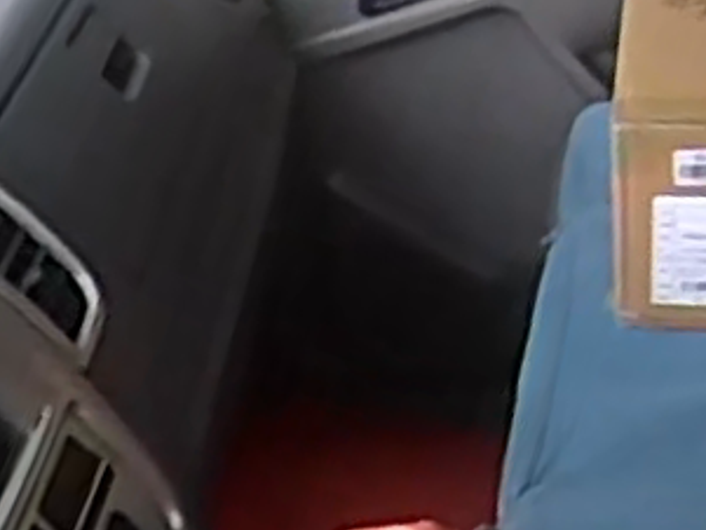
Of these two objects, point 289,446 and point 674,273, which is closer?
point 674,273

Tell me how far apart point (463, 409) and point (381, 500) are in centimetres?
15.1

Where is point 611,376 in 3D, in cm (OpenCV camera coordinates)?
(19.0, 8.3, 105.2)

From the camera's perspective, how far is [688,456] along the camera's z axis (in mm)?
991

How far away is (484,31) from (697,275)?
0.434m

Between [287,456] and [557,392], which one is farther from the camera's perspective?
[287,456]

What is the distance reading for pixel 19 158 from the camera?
997 mm

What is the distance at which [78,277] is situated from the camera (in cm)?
96.5

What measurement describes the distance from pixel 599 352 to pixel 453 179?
1.555ft

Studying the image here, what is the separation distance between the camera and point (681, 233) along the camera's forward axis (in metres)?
1.034

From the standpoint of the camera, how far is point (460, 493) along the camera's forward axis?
1790 mm

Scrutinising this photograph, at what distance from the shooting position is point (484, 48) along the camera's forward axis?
1410 mm

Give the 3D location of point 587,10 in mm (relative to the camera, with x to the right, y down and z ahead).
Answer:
(227, -248, 1380)

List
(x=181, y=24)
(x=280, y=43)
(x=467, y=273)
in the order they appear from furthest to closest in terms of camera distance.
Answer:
(x=467, y=273)
(x=280, y=43)
(x=181, y=24)

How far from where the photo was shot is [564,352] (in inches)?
43.09

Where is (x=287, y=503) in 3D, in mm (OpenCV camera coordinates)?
(-76, 281, 1720)

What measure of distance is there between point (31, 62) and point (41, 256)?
16.5 centimetres

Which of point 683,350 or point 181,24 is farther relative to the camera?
point 181,24

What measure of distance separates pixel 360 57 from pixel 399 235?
0.752 ft

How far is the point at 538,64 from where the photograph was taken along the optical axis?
1.416 metres

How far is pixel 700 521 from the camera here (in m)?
0.941

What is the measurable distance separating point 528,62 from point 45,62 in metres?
0.535

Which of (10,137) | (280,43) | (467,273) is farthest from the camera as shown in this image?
(467,273)
